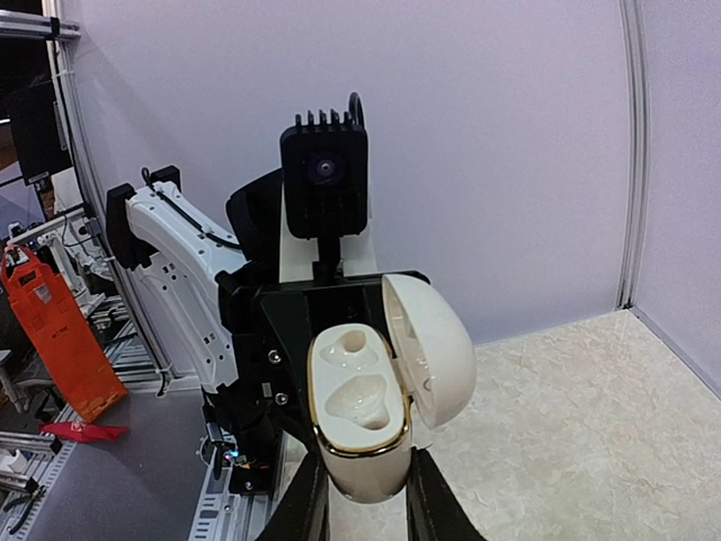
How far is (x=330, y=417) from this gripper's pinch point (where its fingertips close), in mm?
24

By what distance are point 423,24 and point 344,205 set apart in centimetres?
50.2

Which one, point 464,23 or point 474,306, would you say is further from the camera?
point 474,306

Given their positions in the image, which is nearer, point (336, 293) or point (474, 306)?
point (336, 293)

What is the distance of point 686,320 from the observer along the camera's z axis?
0.533m

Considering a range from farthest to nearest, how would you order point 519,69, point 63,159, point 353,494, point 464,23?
point 63,159 → point 519,69 → point 464,23 → point 353,494

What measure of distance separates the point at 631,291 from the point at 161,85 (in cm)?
100.5

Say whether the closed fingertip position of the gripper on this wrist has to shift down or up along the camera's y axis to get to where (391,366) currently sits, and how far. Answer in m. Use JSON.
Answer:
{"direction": "up", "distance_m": 0.028}

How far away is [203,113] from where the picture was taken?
0.547m

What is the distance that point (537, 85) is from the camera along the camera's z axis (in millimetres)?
553

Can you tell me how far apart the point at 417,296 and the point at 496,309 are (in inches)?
26.69

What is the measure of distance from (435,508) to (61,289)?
2.515 feet

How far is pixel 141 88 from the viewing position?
518 millimetres

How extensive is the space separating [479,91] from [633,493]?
628mm

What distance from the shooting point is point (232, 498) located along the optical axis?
46.2 centimetres

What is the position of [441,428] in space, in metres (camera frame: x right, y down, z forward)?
(0.118, 0.239, 0.533)

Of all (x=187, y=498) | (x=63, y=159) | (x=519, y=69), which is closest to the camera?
(x=187, y=498)

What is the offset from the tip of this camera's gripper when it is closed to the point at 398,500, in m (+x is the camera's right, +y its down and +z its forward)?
(0.045, 0.247, 0.340)

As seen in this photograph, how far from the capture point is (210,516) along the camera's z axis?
433 millimetres

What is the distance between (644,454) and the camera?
0.387 metres

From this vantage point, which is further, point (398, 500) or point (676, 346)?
point (676, 346)

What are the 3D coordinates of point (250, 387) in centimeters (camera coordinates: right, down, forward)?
(-5.8, 6.2, 18.9)

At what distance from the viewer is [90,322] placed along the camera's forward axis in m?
1.054

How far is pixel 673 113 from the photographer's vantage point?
476 millimetres

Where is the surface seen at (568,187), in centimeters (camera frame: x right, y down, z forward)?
(38.2, -15.0, 63.2)

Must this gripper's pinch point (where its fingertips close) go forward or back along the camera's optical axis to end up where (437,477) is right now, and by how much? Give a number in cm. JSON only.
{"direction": "back", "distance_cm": 1.8}

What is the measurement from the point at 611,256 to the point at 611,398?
1.090 ft
